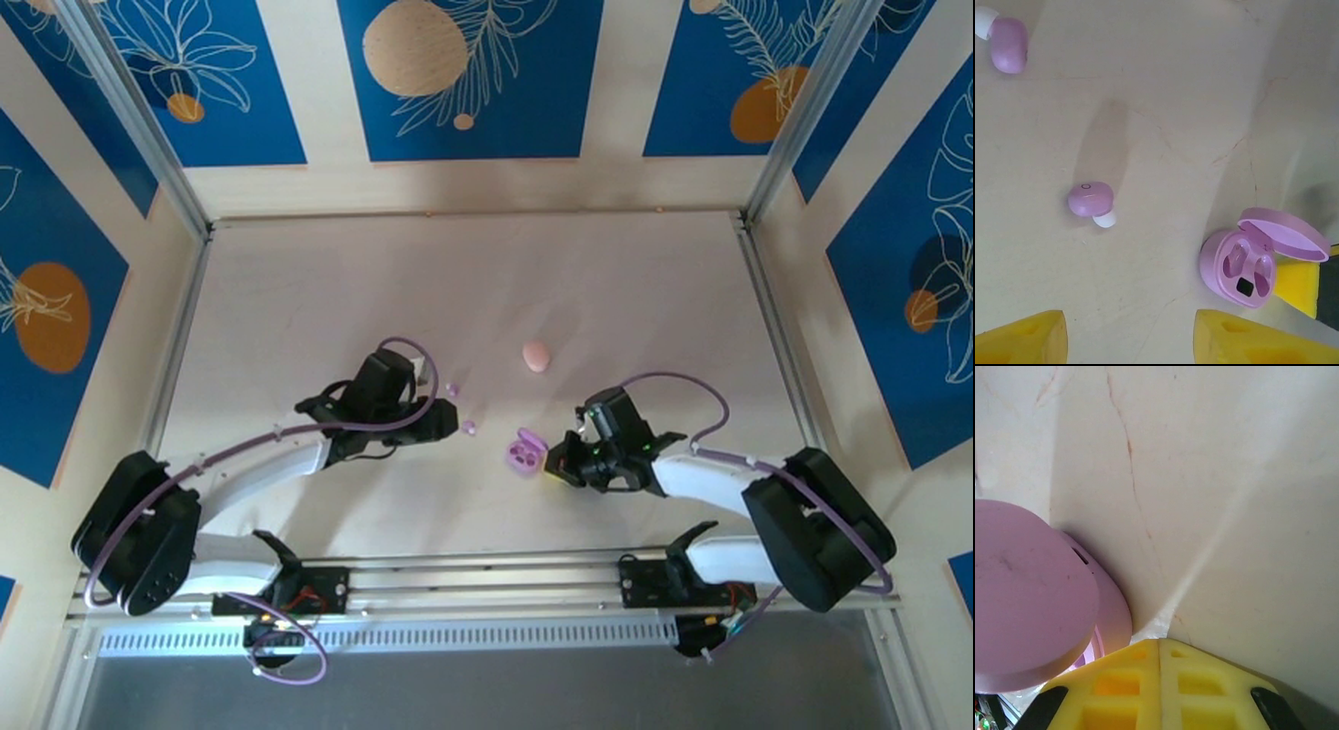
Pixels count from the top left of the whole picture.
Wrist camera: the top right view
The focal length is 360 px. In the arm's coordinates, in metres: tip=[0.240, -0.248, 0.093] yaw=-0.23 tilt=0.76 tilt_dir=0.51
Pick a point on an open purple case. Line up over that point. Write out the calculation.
Open purple case: at (1247, 264)
Spot straight below the gripper: (1028, 279)
Gap right in the image ≈ 0.127 m
Gap up in the image ≈ -0.003 m
Image right, in the arm's axes = (cos(yaw), sin(yaw)) = (cos(-0.23), sin(-0.23)) = (0.974, -0.228)
Image up, in the arm's axes = (-sin(yaw), cos(yaw)) = (0.228, 0.974)
Move = gap right × image right + gap up × image up = 0.127 × (0.974, -0.228) + (-0.003) × (0.228, 0.974) = (0.123, -0.032) m
Target = tip + move = (0.240, -0.248) + (0.123, -0.032) = (0.363, -0.280) m
Distance to move = √(0.123² + (-0.032)²) = 0.127 m
Already lined up (within 0.02 m)? 0.127 ≥ 0.02, so no
